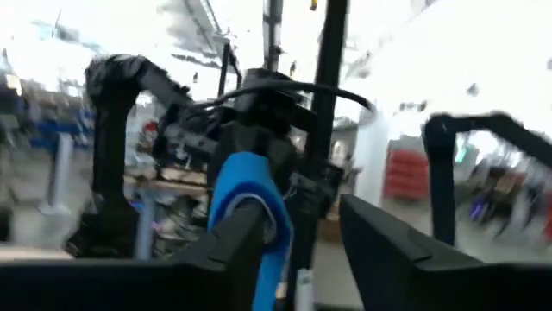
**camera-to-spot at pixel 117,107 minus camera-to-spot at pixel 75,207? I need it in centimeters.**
-293.1 cm.

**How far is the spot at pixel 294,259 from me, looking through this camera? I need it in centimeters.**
47.9 cm.

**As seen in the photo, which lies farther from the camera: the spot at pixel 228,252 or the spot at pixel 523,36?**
The spot at pixel 523,36.

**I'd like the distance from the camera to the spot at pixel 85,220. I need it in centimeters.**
46.7 cm.

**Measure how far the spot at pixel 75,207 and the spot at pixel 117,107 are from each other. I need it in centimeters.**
374.4 cm.

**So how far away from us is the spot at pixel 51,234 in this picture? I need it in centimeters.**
263.5 cm.

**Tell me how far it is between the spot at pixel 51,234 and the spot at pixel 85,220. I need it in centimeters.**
291.0 cm.

